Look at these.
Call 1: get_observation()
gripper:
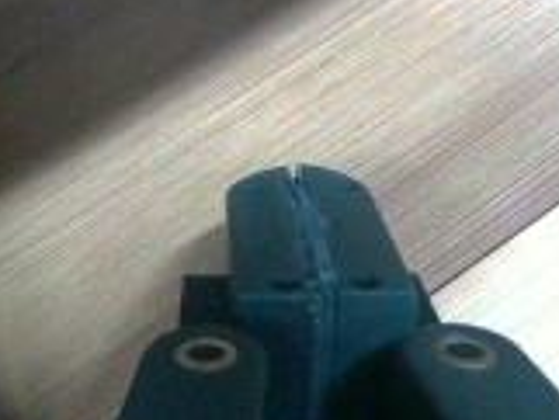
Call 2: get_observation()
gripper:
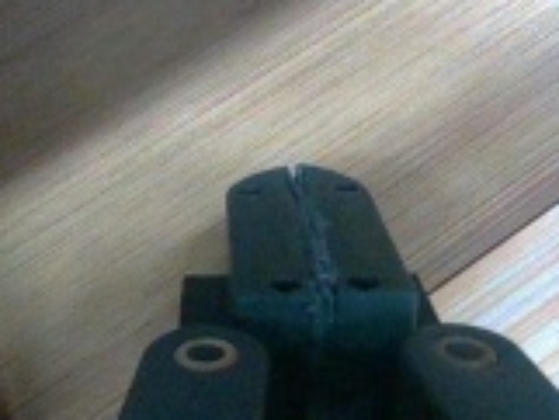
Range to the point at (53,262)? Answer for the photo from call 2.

Approx. 4.8 inches

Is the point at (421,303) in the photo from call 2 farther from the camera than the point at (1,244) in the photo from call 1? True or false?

False

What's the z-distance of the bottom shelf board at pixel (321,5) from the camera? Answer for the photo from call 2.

Approx. 5.6 inches

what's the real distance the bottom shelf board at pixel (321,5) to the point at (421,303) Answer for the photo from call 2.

Approx. 2.9 inches

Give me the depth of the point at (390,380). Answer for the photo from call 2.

Approx. 3.1 inches

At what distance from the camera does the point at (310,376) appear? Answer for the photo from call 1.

Approx. 3.1 inches

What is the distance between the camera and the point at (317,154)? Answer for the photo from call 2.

Approx. 5.0 inches

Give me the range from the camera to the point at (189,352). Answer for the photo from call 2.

Approx. 2.9 inches

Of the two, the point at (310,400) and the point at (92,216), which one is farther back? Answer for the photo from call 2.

The point at (92,216)

